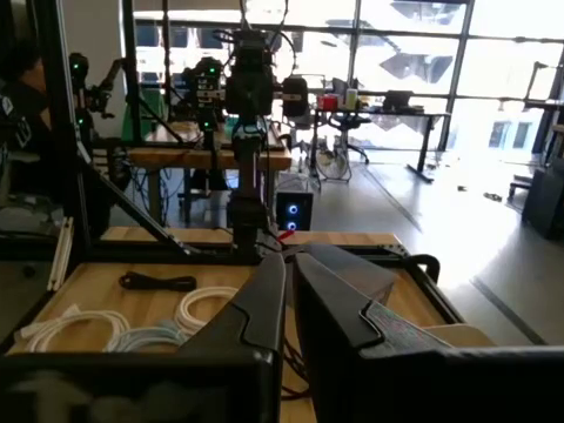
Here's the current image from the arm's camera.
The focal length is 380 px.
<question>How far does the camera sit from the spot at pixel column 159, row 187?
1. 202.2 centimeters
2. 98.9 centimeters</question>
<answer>1.</answer>
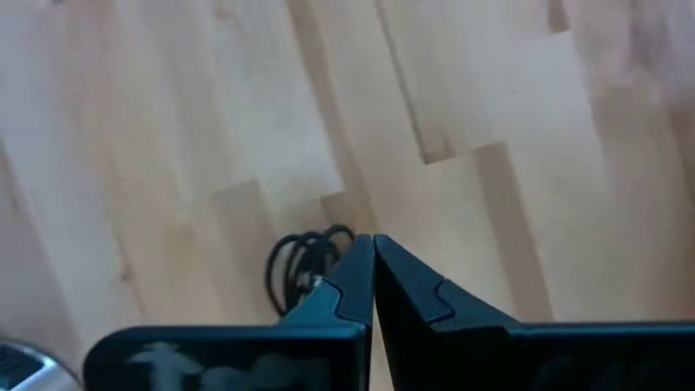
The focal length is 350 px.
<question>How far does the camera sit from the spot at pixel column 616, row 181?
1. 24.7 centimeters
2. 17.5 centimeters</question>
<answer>2.</answer>
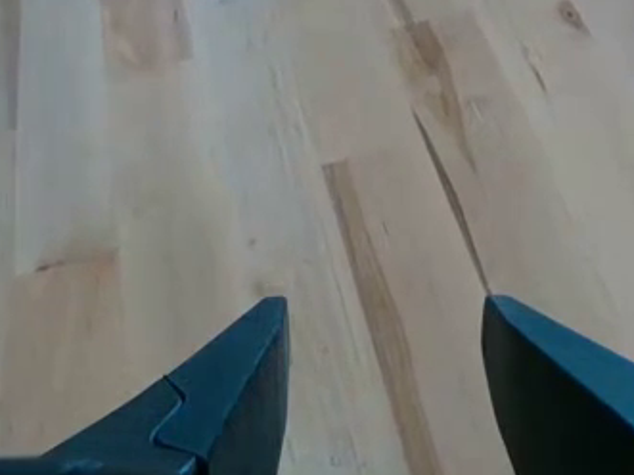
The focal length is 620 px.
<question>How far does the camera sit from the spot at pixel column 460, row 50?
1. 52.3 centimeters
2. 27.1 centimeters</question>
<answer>2.</answer>
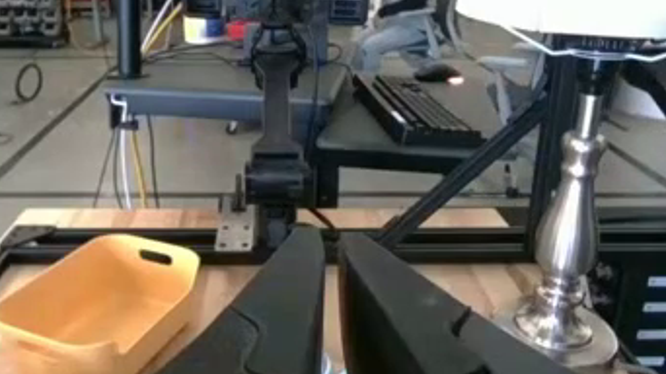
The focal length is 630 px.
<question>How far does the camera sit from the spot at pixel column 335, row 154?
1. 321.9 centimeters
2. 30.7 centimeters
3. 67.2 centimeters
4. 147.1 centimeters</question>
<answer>3.</answer>
